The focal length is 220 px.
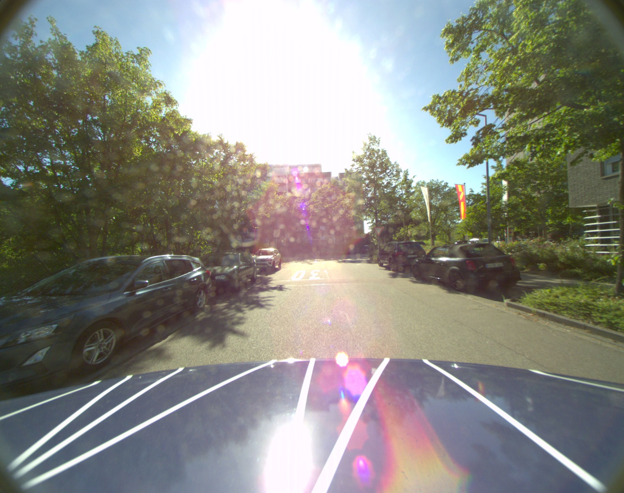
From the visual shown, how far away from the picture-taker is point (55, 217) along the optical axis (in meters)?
7.42

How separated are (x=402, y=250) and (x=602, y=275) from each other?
6.50m

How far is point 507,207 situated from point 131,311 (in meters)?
20.5

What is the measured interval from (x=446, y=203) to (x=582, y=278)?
1811 inches

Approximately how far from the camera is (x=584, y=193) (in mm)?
9983

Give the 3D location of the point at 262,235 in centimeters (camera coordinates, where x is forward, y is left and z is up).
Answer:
(4814, 1125, 297)

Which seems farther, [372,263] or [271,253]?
[372,263]

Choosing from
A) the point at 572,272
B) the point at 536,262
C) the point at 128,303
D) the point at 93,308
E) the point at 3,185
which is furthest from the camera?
the point at 536,262

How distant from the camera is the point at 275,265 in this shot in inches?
591

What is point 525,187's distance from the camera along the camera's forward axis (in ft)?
74.9

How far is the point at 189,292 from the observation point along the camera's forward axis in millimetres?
5180

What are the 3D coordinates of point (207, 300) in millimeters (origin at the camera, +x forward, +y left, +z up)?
(6169, 2966, -1457)

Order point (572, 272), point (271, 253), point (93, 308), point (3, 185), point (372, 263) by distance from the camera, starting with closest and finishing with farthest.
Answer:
point (93, 308) → point (3, 185) → point (572, 272) → point (271, 253) → point (372, 263)

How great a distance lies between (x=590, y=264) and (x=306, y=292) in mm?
9043

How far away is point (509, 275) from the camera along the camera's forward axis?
243 inches

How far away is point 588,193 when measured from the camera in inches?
388

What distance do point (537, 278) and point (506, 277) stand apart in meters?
3.35

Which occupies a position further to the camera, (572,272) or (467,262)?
(572,272)

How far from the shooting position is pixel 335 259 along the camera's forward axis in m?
24.7

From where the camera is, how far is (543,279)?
25.9 ft

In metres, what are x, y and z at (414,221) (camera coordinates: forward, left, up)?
(39.00, -18.03, 4.94)

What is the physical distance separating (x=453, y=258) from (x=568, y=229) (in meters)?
72.1

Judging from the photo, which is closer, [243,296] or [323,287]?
[243,296]
